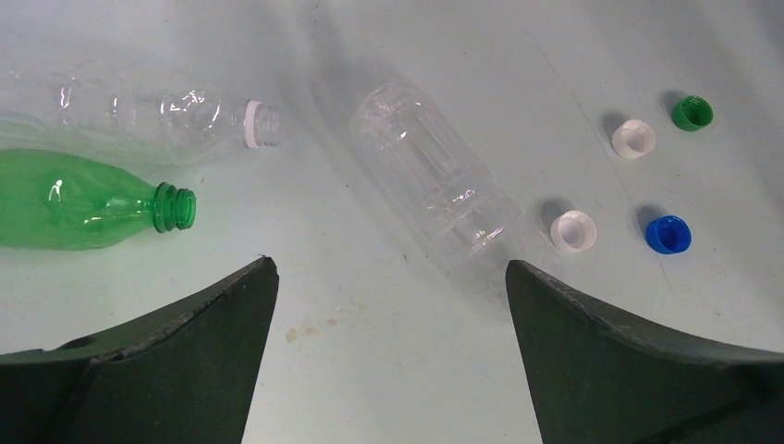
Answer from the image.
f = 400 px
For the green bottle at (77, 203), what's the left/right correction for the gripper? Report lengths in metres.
left 0.180
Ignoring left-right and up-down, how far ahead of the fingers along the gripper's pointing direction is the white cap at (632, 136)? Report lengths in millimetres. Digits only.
187
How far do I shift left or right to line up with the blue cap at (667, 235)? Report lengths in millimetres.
right 223
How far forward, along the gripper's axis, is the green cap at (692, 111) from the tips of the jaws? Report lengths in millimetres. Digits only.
218
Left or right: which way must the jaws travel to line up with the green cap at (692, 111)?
right
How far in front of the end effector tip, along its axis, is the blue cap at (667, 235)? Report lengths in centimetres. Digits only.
11.2
